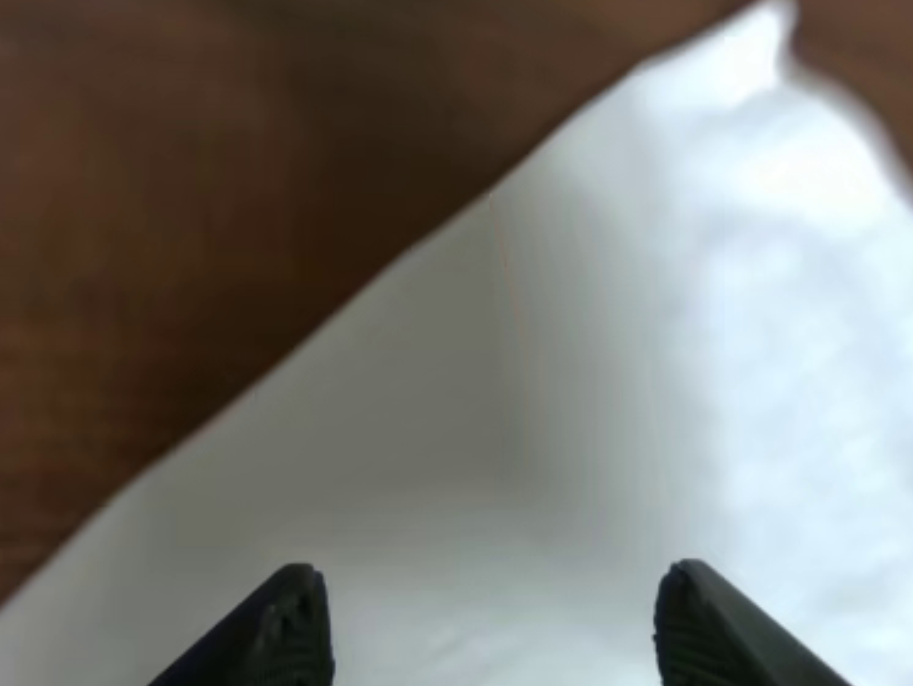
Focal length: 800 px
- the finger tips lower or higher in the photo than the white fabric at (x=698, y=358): lower
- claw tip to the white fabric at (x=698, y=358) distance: 9.2 centimeters
